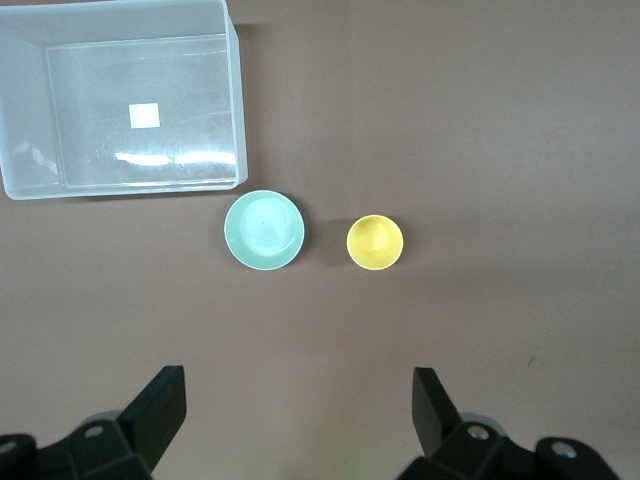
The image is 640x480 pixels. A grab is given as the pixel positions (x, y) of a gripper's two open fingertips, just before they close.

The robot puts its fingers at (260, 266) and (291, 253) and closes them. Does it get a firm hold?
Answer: No

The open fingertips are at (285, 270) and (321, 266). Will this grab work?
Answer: No

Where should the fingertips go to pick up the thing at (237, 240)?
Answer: [[279, 247], [292, 265]]

